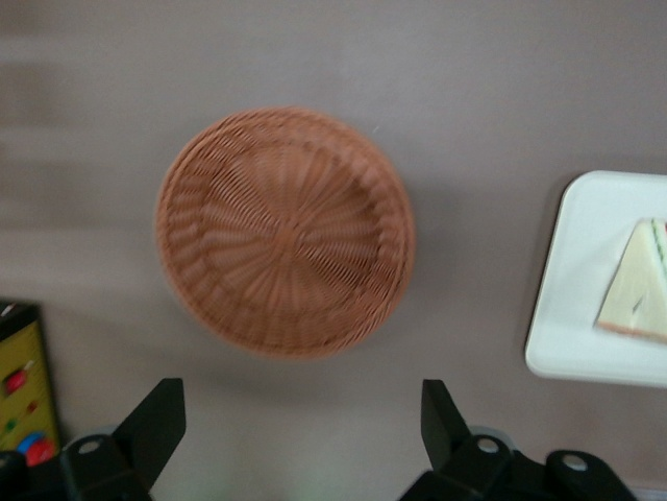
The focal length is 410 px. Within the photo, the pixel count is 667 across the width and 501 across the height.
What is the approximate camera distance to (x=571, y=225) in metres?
0.478

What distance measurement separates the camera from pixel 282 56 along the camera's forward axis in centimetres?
44.5

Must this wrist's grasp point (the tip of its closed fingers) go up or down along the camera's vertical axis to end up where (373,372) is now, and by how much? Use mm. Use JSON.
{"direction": "down", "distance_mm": 109}

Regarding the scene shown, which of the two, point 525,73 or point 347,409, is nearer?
point 525,73

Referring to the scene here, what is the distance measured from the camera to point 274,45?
0.442 m

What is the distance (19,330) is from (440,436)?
604 mm

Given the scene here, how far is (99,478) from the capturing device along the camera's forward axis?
9.1 centimetres

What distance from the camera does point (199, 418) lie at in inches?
23.93

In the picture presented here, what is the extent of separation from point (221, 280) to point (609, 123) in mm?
488

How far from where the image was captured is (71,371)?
0.596 metres

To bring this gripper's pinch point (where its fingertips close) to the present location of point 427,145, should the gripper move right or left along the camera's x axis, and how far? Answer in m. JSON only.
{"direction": "right", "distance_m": 0.117}

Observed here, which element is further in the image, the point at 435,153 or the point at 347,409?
the point at 347,409

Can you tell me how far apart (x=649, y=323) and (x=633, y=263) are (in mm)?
87

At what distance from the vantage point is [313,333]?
0.512m

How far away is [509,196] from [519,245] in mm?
63

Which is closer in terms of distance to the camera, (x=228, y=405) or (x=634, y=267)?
(x=634, y=267)

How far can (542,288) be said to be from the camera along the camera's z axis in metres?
0.501

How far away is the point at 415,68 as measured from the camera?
440 mm

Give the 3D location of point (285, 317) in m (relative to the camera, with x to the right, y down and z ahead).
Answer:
(-0.066, 0.080, 0.525)

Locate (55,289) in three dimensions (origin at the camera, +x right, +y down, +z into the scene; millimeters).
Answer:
(-388, 47, 556)

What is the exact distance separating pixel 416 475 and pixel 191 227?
1.612 ft

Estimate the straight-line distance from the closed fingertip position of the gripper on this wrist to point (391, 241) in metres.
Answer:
0.319

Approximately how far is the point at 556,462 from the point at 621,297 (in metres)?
0.508

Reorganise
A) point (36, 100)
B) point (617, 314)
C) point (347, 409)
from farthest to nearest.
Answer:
point (347, 409) → point (617, 314) → point (36, 100)

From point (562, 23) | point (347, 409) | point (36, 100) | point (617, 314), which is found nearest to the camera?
point (562, 23)

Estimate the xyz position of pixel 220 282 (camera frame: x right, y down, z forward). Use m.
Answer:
(-0.148, 0.034, 0.518)

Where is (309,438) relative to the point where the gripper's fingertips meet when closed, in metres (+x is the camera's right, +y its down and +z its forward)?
(-0.029, 0.222, 0.443)
